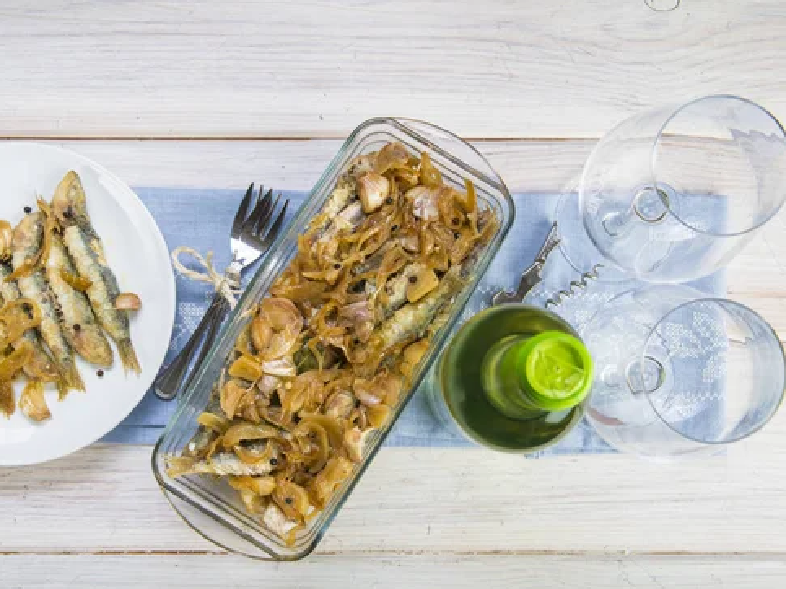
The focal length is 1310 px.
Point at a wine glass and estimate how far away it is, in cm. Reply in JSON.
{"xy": [677, 191], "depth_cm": 76.1}
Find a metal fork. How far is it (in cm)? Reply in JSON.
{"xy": [244, 254], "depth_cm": 78.5}
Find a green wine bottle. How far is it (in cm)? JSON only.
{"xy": [513, 379], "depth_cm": 66.9}
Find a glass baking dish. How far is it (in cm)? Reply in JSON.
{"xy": [181, 427], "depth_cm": 72.6}
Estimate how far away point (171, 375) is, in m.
0.778
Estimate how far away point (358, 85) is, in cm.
82.5
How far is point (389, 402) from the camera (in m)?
0.707
